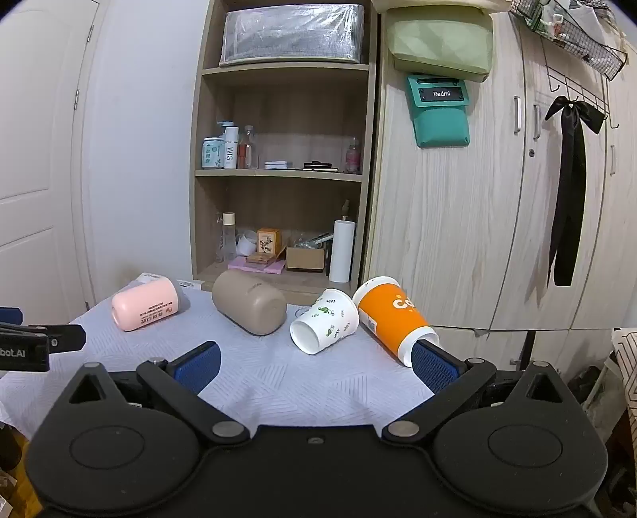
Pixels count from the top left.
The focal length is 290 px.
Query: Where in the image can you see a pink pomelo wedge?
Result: No pink pomelo wedge in view, so I can't say.
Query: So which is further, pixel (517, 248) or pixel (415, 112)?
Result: Pixel (517, 248)
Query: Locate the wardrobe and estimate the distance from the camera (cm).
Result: (497, 219), 63.9 cm
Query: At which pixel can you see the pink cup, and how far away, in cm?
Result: (145, 309), 38.8 cm
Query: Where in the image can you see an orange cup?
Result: (392, 318)
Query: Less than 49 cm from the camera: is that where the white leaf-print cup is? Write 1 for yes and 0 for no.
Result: 1
